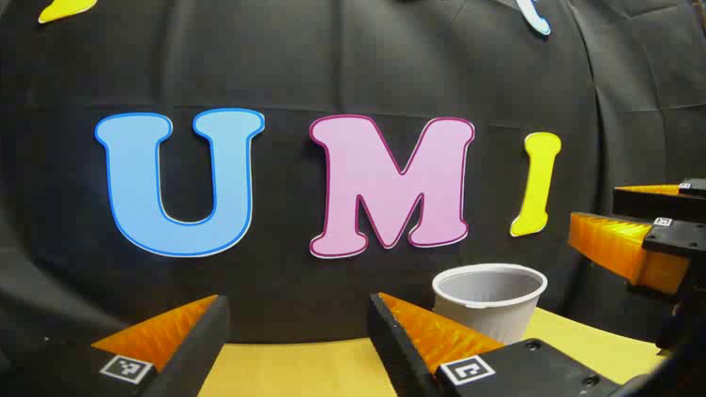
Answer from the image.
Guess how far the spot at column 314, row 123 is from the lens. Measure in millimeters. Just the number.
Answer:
493
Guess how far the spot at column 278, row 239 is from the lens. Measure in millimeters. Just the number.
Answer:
519
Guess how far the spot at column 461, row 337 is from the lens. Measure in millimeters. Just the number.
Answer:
99
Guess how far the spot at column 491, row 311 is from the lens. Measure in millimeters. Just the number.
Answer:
406
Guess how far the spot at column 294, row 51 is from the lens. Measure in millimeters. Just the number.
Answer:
460
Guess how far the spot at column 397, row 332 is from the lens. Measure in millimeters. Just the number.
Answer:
108
